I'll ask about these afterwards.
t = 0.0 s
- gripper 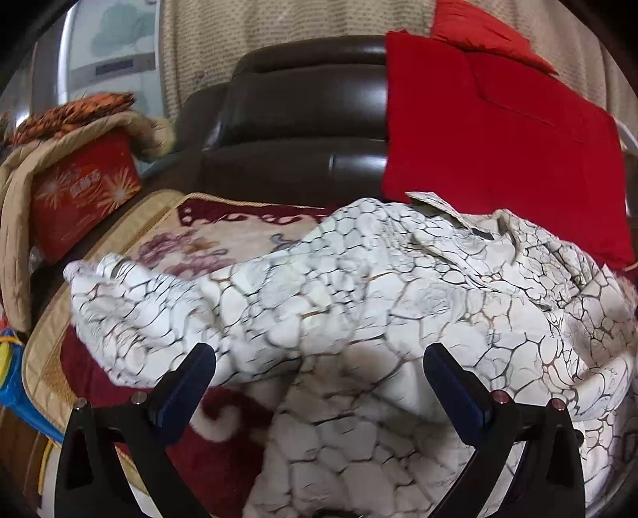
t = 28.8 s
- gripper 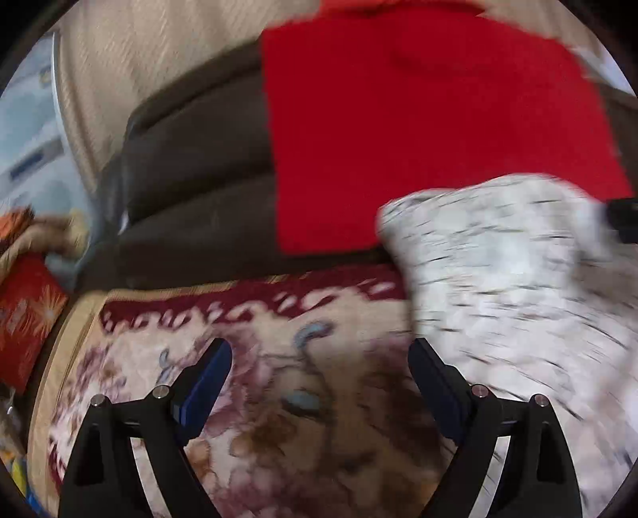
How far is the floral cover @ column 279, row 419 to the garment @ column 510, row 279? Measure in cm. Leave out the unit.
19.5
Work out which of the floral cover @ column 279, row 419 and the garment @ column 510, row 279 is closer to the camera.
garment
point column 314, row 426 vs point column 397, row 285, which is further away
point column 397, row 285
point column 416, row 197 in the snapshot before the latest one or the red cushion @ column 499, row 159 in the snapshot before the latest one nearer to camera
point column 416, row 197 in the snapshot before the latest one
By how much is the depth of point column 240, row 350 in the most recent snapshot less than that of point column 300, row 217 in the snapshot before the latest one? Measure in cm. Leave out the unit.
17.6
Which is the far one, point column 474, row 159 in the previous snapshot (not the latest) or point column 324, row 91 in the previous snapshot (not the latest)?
point column 324, row 91 in the previous snapshot (not the latest)
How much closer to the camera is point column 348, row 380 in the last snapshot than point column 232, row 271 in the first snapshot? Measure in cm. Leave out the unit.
8.2
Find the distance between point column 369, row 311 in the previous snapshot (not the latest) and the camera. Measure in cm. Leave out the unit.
18.4
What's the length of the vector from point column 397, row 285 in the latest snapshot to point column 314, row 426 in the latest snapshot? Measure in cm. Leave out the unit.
15.6
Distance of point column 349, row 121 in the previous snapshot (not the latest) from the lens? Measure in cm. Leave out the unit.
45.6
